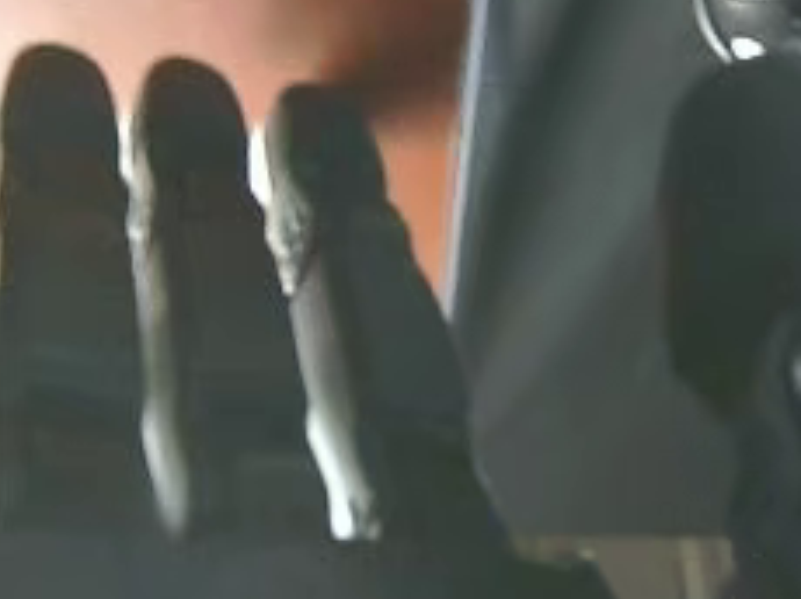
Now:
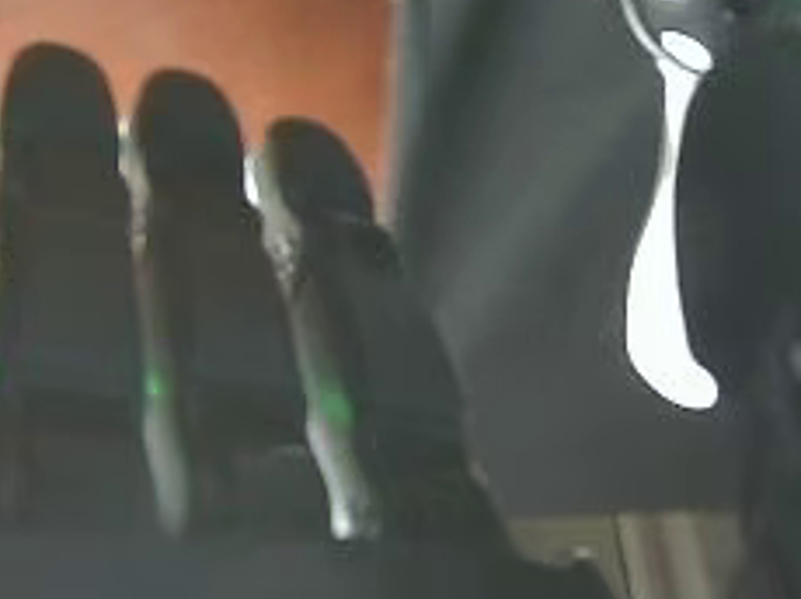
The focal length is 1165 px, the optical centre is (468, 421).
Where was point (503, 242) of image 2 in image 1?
[575, 263]
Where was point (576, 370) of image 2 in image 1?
[639, 393]
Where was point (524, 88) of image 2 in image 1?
[600, 115]
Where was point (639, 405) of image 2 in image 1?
[704, 431]
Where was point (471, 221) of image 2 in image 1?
[546, 242]
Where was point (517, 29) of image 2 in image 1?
[595, 57]
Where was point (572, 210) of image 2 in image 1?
[644, 235]
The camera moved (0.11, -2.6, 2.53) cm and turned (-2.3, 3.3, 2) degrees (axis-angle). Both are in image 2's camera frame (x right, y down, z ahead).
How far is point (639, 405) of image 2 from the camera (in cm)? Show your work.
In image 1: (704, 431)
Lens distortion: small
Corrected for the turn = (704, 431) rotated by (2.3, -3.3, -2) degrees = (634, 377)
Disparity in y = 377 - 405 = -28 px
Pixels from centre = 377 - 421 = -44 px
Depth = (focal length · move down - pixels from centre · move ahead) / disparity = (1165 · (-2.6) - (-44) · 2.53) / (-28) = (-3029 - (-111.32)) / (-28) = -2917.68 / (-28) = 104.2 cm
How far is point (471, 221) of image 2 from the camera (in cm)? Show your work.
In image 1: (546, 242)
Lens distortion: small
Corrected for the turn = (546, 242) rotated by (2.3, -3.3, -2) degrees = (472, 193)
Disparity in y = 193 - 221 = -28 px
Pixels from centre = 193 - 421 = -228 px
Depth = (focal length · move down - pixels from centre · move ahead) / disparity = (1165 · (-2.6) - (-228) · 2.53) / (-28) = (-3029 - (-576.84)) / (-28) = -2452.16 / (-28) = 87.6 cm
